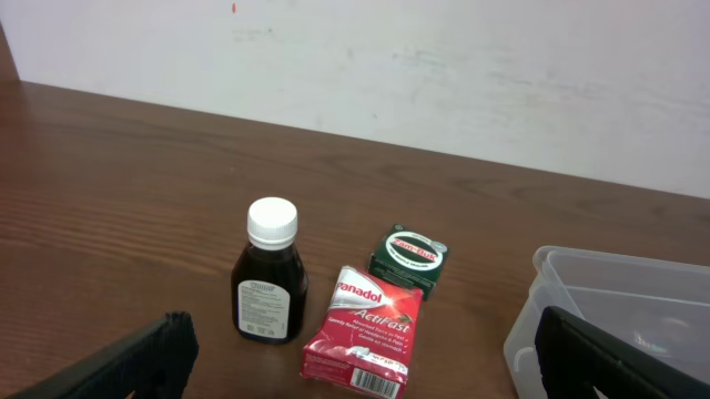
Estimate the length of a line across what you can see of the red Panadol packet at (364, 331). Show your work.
Physical size ≈ 6.1 cm
Edge pixels: (325, 321), (412, 345)
Apparent size = √((412 − 325)² + (345 − 321)²) = 90 px
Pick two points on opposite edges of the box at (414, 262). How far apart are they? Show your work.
Physical size ≈ 6.2 cm
Edge pixels: (378, 245), (439, 274)
Apparent size = √((439 − 378)² + (274 − 245)²) = 68 px
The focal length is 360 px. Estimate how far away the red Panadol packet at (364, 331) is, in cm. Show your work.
Depth = focal length × physical size / apparent size = 360 × 6.1 / 90 = 24.4 cm
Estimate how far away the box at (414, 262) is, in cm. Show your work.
Depth = focal length × physical size / apparent size = 360 × 6.2 / 68 = 32.8 cm
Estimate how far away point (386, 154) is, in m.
0.580
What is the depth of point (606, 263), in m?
0.256
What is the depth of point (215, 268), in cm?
32.1
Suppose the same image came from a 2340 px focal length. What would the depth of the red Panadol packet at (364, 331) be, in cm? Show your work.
Depth = focal length × physical size / apparent size = 2340 × 6.1 / 90 = 158.6 cm
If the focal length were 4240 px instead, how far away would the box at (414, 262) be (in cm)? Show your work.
Depth = focal length × physical size / apparent size = 4240 × 6.2 / 68 = 386.6 cm
